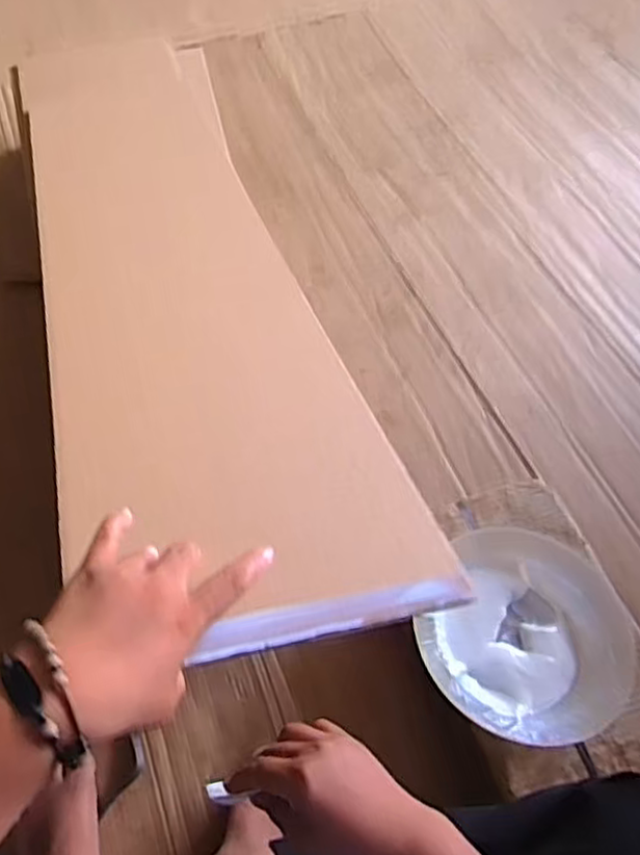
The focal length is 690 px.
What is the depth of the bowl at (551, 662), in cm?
73.3
